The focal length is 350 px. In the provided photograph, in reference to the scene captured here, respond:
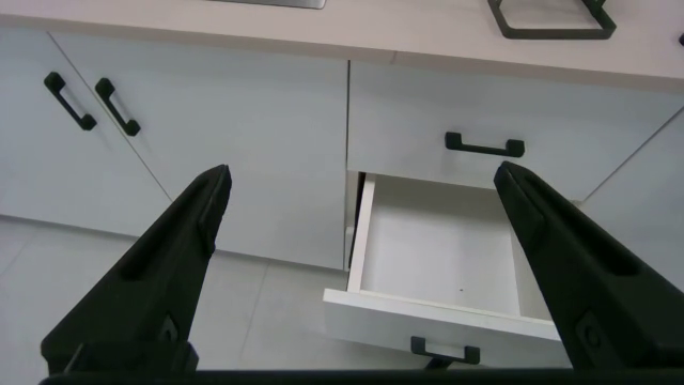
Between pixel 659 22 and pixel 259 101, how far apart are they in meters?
0.479

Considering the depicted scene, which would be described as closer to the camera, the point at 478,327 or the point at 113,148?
the point at 478,327

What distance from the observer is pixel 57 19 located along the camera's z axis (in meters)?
0.392

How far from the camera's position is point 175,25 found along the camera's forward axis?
0.378m

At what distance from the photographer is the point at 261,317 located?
0.882 metres

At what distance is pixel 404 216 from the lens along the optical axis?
68.0 centimetres

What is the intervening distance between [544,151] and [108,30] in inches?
21.58

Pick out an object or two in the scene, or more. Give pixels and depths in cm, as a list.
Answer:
- open white drawer (438, 257): 63.7 cm

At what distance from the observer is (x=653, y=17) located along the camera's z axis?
0.394 meters

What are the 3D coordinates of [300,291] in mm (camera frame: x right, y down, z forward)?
(-103, 252, 919)

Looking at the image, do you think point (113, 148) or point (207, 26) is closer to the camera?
point (207, 26)

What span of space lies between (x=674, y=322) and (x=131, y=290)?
113 millimetres

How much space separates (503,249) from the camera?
2.127 ft

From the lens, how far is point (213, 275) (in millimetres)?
939

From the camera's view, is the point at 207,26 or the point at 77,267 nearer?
the point at 207,26

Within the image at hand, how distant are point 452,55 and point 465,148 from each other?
0.132m

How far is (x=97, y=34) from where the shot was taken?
39.9 cm

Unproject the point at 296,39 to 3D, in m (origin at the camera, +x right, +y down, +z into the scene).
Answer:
(-0.045, -0.164, 0.358)
